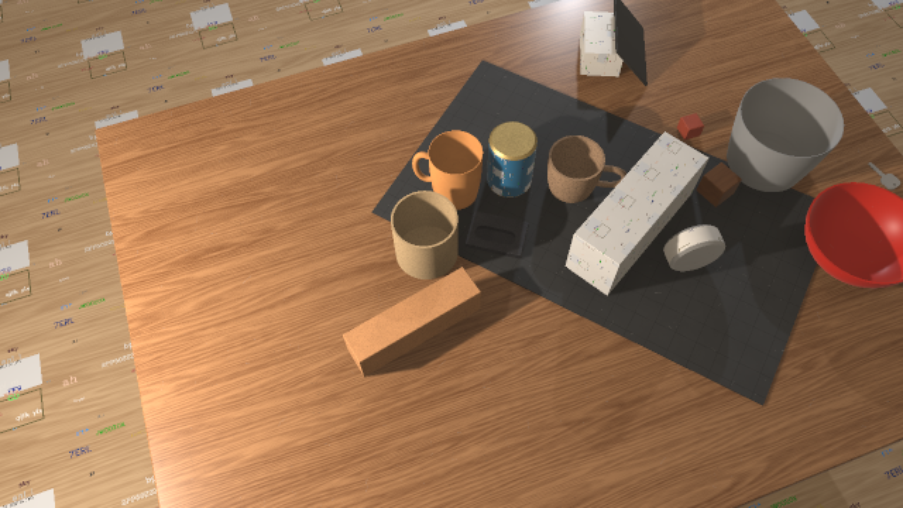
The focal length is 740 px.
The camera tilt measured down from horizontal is 61°.
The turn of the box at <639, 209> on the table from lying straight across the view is 50°.
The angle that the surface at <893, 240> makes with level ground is 49°.
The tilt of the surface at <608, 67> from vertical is 0°.
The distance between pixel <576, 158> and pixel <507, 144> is 6.0 inches.
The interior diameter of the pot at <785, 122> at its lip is 6.0 inches.
